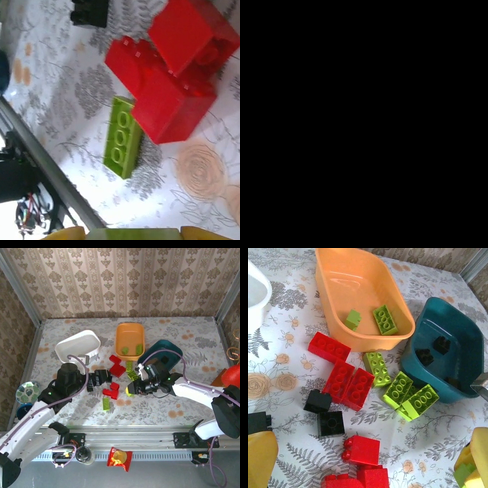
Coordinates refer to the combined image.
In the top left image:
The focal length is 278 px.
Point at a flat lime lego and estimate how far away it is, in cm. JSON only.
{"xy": [123, 136], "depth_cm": 23.7}
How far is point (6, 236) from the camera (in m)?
0.557
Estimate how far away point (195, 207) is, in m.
0.192
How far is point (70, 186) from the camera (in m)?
0.334
